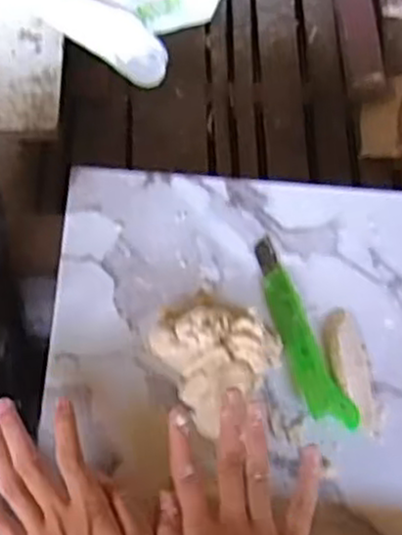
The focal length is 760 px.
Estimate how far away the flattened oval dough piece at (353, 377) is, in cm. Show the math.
Opposite edges: (334, 309), (370, 432)
Real span across the view ≈ 10.5 cm
Apparent span = sqrt((370 - 334)^2 + (432 - 309)^2) = 128 px
Distance = focal length * real span / apparent span = 760 * 10.5 / 128 = 62.3 cm
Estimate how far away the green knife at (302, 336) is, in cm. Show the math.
Opposite edges: (255, 244), (350, 430)
Real span across the view ≈ 17.3 cm
Apparent span = sqrt((350 - 255)^2 + (430 - 244)^2) = 209 px
Distance = focal length * real span / apparent span = 760 * 17.3 / 209 = 62.9 cm
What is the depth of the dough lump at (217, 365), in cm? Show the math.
Opposite edges: (278, 336), (198, 431)
Real span across the view ≈ 9.8 cm
Apparent span = sqrt((278 - 198)^2 + (431 - 336)^2) = 124 px
Distance = focal length * real span / apparent span = 760 * 9.8 / 124 = 60.1 cm
